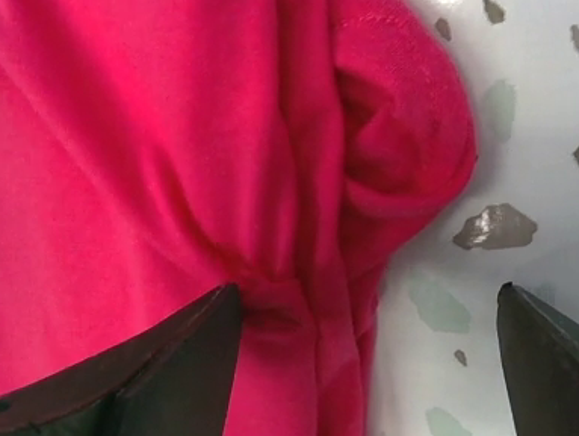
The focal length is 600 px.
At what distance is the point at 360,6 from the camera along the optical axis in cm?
13.0

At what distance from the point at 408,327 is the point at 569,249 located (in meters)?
0.051

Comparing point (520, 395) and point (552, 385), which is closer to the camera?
point (552, 385)

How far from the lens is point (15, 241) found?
20.1cm

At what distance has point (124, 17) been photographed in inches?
5.66

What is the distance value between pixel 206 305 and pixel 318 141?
4.4 cm

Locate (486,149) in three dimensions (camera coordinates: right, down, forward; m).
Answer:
(0.046, -0.016, 0.135)

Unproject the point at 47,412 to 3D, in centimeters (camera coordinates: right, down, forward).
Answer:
(-2.8, 2.3, 7.4)

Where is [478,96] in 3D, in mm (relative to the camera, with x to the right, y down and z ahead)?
(43, -28, 132)

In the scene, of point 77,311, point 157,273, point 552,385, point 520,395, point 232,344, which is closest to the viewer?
point 552,385

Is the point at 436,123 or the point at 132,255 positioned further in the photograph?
the point at 132,255

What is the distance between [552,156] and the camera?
127 millimetres

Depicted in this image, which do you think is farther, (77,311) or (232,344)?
(77,311)

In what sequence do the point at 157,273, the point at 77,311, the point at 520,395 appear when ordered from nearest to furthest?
the point at 520,395 → the point at 157,273 → the point at 77,311

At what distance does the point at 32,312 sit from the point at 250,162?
11.4 centimetres

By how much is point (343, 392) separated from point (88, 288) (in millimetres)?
82

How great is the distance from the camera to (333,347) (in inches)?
6.13

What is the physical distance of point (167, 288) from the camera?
0.163 meters

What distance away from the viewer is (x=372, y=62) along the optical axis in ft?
0.425

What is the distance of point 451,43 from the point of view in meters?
0.131

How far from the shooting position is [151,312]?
0.168 m
